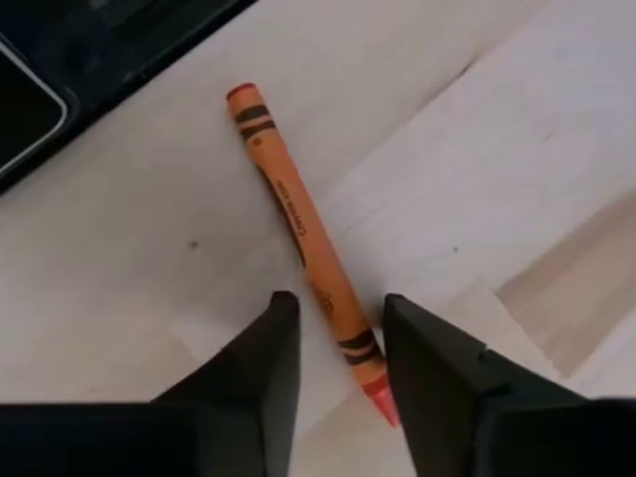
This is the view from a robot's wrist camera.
(1) Tell me how far into the scene the point at 286,149 sits, measured from the camera.
Solution: Around 103 mm.
(2) For this image, determine the depth of the point at 480,219.
Solution: Looks like 111 mm.
(3) How far is it from the point at 480,219 over to the point at 302,330?
Solution: Roughly 53 mm.
(4) How far away from the viewer does the point at 164,39 sit?
Solution: About 100 mm.
(5) Depth reading at the point at 302,330?
Solution: Approximately 103 mm.
(6) 300 mm: is the point at 546,166 farther than that from the camera?
Solution: nope
(7) Tell me the distance between the camera and the point at 44,313.
Solution: The camera is 95 mm from the point at 44,313.
(8) Is the point at 351,180 in excess of 200 mm from the lens?
Solution: nope
